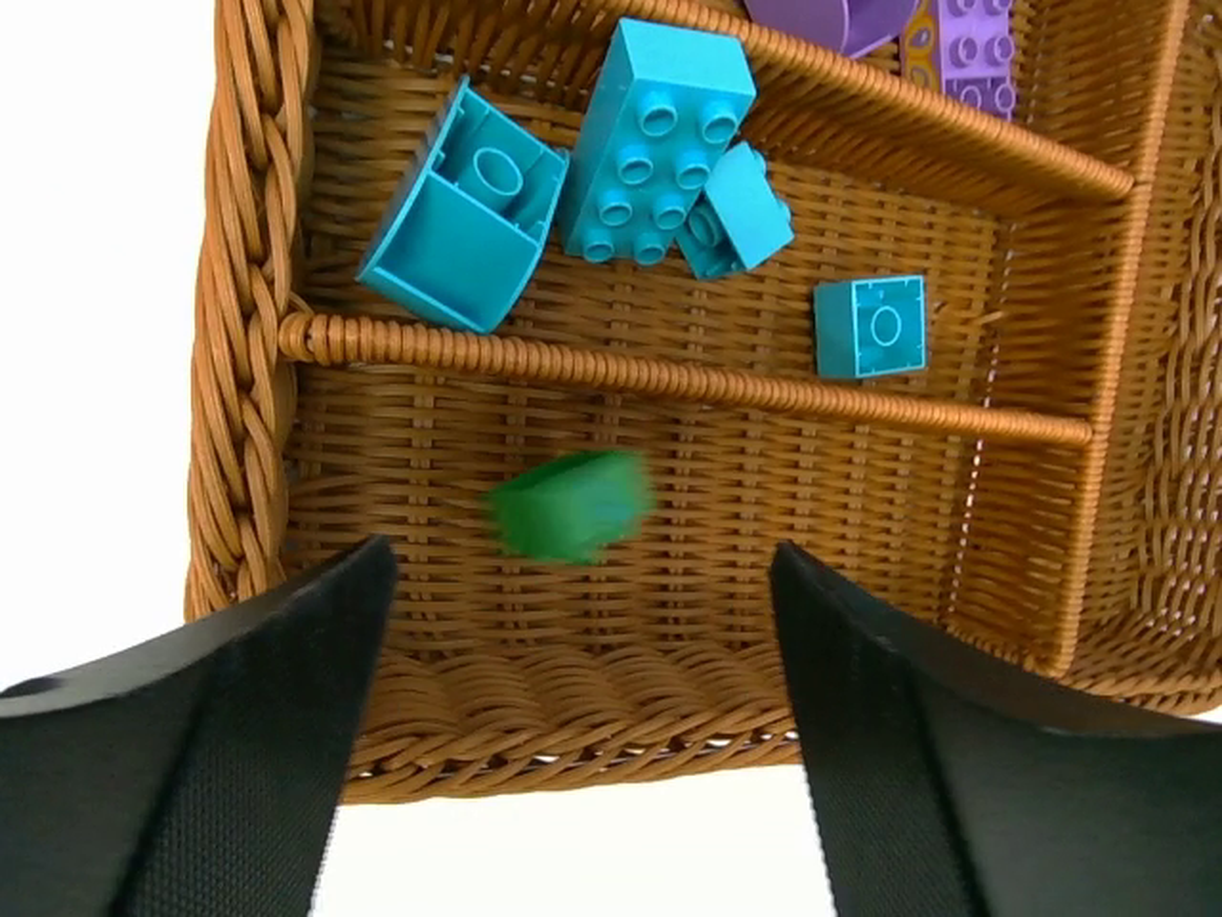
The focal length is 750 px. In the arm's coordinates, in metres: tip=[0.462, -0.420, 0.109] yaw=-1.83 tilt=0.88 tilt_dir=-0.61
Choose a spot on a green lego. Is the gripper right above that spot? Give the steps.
Green lego: pixel (569, 505)
Where the gripper would land: (498, 510)
Offset right in the picture ≈ 0.014 m
Offset up in the picture ≈ 0.004 m
Picture right, in the arm's axes = (cos(yaw), sin(yaw)) = (cos(-1.83), sin(-1.83)) = (-0.256, -0.967)
Picture up, in the arm's axes = (-sin(yaw), cos(yaw)) = (0.967, -0.256)
Move = offset right * picture right + offset up * picture up = 0.014 * (-0.256, -0.967) + 0.004 * (0.967, -0.256) = (0.000, -0.015) m
New position = tip + move = (0.462, -0.420) + (0.000, -0.015) = (0.462, -0.435) m
Distance to move = sqrt(0.000^2 + (-0.015)^2) = 0.015 m
Lined up (within 0.02 m)? 0.015 < 0.02, so yes
